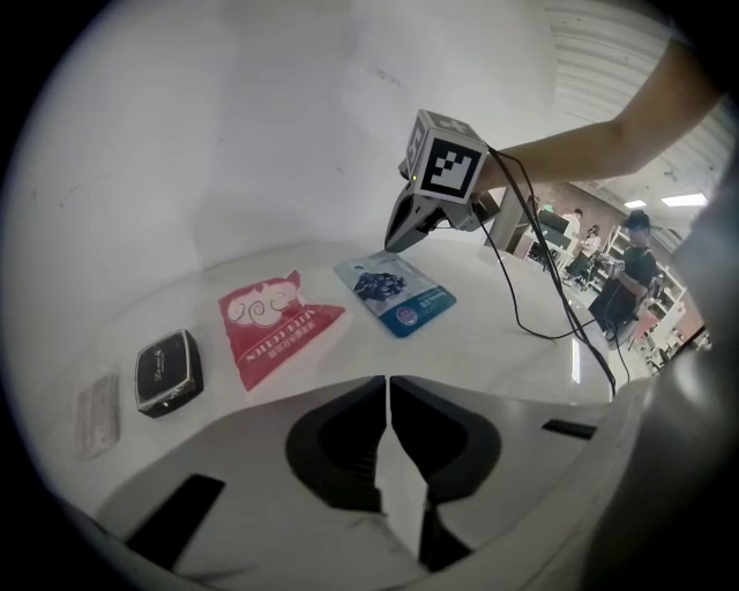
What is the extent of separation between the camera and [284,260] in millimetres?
241

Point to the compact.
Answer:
(168, 369)

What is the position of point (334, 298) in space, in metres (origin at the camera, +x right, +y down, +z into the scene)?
(-0.048, 0.006, 0.196)

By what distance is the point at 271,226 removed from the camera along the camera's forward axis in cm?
24.4

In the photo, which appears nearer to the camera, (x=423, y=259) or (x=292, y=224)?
(x=292, y=224)

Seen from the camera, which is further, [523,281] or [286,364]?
[523,281]

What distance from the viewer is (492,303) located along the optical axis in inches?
9.02

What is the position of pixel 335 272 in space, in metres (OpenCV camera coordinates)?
(-0.056, -0.028, 0.235)

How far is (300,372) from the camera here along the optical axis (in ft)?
0.41

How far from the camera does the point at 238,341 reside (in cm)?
11.8

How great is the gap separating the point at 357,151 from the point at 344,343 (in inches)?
12.34

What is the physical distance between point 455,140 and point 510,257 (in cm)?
41.4

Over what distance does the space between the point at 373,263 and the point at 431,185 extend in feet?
0.46

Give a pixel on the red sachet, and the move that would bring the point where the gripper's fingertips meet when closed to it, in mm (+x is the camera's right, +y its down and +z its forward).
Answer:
(271, 323), offset (-92, -29, 17)

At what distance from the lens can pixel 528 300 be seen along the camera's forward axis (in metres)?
0.25

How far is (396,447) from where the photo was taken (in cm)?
11.0

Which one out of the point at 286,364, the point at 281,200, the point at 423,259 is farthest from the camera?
the point at 423,259

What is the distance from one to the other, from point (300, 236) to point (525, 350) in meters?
0.38

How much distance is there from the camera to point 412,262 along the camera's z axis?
0.29m
